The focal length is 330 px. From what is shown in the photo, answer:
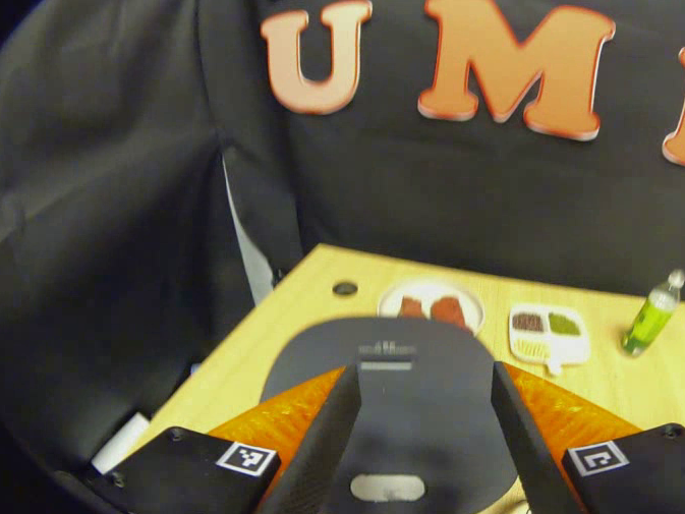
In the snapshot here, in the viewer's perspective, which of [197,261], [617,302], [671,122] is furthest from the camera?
[197,261]

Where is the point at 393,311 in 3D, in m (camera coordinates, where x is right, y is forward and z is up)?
(0.098, 0.634, -0.125)

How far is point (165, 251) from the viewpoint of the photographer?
2.916 feet

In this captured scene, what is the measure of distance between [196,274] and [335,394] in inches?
41.49

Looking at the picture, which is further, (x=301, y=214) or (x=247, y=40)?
(x=301, y=214)

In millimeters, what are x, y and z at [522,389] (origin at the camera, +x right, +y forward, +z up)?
(70, 110, -65)

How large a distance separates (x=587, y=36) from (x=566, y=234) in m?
0.476

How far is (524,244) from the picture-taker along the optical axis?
642mm

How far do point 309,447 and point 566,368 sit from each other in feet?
1.771

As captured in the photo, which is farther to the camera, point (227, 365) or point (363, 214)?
point (363, 214)

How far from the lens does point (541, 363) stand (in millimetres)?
447

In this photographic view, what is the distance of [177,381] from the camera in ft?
3.389

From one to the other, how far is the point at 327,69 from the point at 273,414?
0.789 metres

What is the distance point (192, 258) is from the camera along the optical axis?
1.013m

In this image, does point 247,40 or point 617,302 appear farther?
point 247,40

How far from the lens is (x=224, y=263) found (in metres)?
1.188

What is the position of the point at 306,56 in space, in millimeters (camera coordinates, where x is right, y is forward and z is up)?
(-121, 663, 550)

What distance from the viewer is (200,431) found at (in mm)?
420

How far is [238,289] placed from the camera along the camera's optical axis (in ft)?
4.297

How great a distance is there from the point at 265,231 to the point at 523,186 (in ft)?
2.973

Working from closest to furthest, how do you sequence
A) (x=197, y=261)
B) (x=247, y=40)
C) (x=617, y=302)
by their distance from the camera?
1. (x=617, y=302)
2. (x=247, y=40)
3. (x=197, y=261)

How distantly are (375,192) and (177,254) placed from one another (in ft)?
2.131

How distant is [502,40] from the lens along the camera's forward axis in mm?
412
